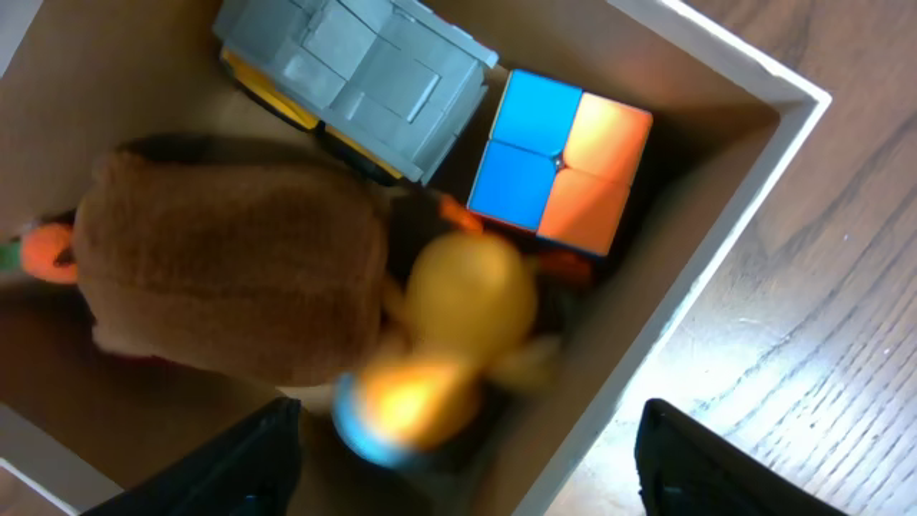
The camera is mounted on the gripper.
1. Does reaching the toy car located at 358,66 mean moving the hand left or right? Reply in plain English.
Relative to the gripper, the toy car located at 358,66 is on the left.
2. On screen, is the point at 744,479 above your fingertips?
No.
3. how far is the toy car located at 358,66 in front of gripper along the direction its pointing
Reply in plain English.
Depth-wise, along the approach, the toy car located at 358,66 lies in front of the fingers by 8.0 cm.
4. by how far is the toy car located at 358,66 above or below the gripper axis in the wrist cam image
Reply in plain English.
Relative to where the jaws point in the wrist view, the toy car located at 358,66 is 6.3 cm up.
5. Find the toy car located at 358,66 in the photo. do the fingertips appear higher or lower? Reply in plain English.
The fingertips are lower in the photo.
